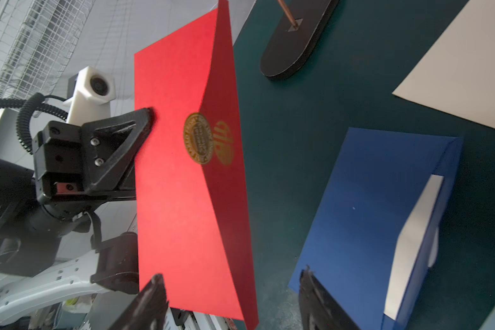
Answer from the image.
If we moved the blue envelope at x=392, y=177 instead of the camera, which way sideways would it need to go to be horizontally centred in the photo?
left
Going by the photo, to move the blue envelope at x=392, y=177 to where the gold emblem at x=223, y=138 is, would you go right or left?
left
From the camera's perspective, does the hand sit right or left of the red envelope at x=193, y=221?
right
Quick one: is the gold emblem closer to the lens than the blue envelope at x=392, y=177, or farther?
closer
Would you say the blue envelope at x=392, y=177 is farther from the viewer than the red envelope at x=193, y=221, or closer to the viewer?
farther
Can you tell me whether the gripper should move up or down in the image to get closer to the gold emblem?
up
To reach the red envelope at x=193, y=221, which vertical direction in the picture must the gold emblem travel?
down
